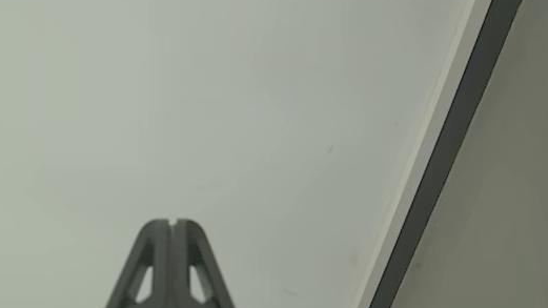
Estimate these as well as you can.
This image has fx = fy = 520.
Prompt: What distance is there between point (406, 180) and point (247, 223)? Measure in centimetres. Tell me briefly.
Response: Roughly 25 centimeters in a straight line.

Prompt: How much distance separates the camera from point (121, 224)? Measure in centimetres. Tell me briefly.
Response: About 76 centimeters from the camera.

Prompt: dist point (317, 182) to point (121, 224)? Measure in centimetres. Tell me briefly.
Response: Approximately 30 centimeters.

